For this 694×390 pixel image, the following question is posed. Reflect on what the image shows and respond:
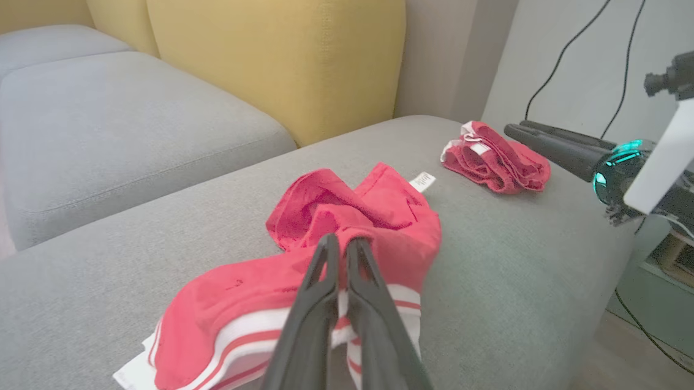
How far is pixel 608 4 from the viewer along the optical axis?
0.697 metres

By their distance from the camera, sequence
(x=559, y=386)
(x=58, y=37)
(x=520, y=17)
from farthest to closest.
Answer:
(x=58, y=37), (x=520, y=17), (x=559, y=386)

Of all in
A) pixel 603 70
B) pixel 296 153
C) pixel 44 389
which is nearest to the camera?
pixel 44 389

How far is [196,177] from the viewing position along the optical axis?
58.9 cm

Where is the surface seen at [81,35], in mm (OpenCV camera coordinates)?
(-1443, -875, 1587)

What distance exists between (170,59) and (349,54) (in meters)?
0.944

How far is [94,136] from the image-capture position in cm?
58.8

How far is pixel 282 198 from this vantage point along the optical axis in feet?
1.087

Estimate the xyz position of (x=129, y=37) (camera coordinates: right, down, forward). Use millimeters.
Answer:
(-1122, -819, 1534)

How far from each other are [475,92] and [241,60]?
0.670 meters

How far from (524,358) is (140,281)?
0.390 metres

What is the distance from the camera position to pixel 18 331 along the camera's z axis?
0.242 metres

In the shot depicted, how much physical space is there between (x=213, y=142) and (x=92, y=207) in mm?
248

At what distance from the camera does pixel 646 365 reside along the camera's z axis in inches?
25.52

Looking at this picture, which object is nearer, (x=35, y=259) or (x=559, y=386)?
(x=559, y=386)

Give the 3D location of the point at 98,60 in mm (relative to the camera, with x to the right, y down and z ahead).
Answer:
(-906, -491, 1070)

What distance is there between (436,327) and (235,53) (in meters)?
0.887

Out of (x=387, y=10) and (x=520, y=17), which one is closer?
(x=387, y=10)

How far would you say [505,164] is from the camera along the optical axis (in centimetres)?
45.9

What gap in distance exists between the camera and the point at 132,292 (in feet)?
0.916

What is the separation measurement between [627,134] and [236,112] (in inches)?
38.22

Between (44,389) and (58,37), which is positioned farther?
(58,37)

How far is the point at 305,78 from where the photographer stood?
0.706 meters
